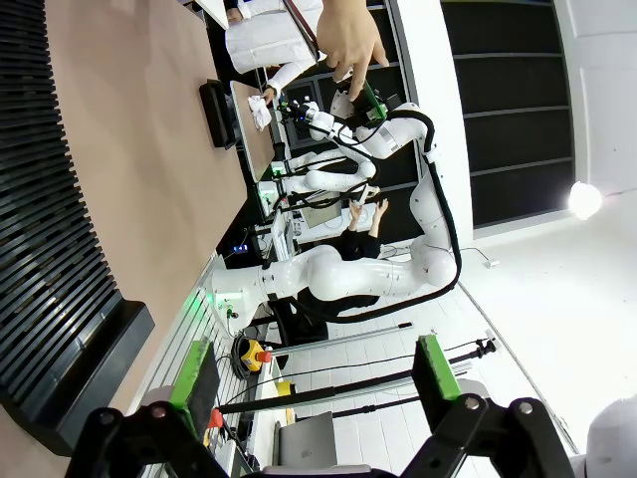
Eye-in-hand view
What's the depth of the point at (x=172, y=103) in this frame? About 24 inches from the camera.
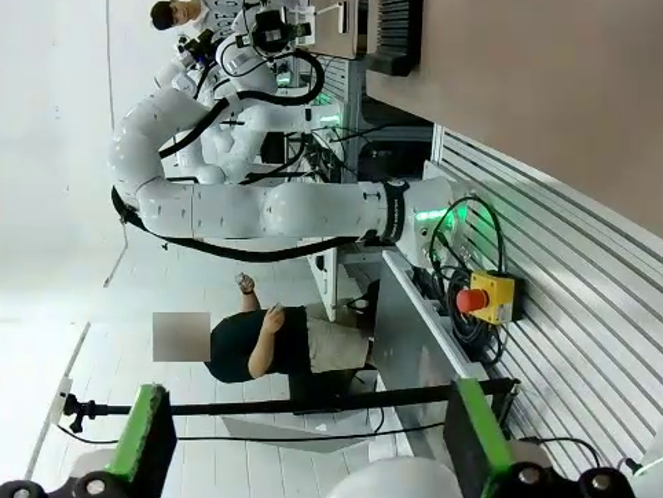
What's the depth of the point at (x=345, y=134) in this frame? About 80 inches from the camera.
